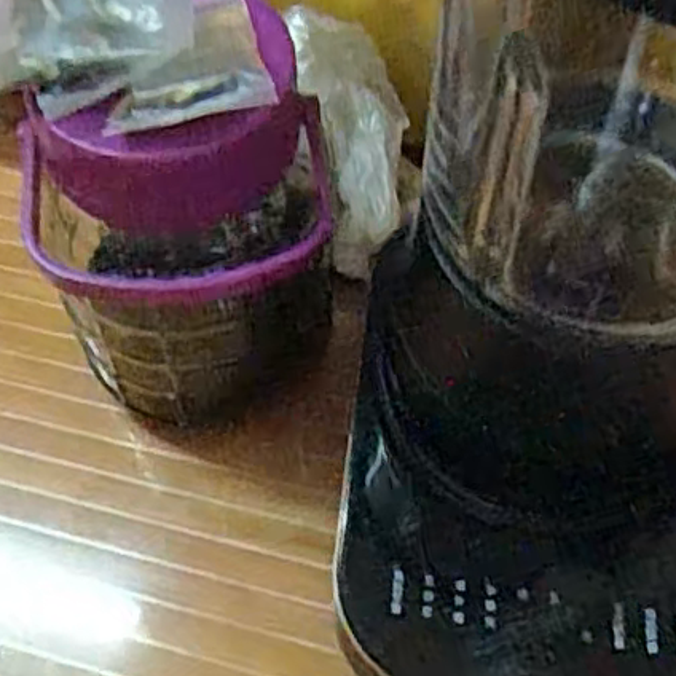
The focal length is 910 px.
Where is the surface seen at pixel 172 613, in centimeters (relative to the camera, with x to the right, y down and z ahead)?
(-9.2, 14.9, 51.3)

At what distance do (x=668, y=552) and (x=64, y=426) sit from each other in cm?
34.7

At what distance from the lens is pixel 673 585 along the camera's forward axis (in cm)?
42.7

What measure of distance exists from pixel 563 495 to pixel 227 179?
21.9cm

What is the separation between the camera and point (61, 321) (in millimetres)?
596

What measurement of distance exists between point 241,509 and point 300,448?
4.8cm

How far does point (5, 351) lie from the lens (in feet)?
1.935

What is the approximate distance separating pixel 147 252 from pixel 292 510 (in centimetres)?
17.9

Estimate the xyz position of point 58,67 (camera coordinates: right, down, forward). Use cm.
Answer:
(-11.6, -11.1, 35.7)

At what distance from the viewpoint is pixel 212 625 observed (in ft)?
1.672

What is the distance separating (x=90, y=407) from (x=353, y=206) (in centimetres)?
20.7

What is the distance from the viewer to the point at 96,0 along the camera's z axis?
36.2 centimetres

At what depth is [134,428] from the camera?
1.823 feet

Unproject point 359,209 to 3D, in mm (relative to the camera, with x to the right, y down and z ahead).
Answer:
(12, -77, 531)

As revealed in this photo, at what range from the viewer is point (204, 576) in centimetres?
52.1

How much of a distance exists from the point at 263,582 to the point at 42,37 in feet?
1.025

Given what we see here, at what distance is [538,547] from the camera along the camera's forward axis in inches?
17.50

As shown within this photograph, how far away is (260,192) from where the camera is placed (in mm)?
427
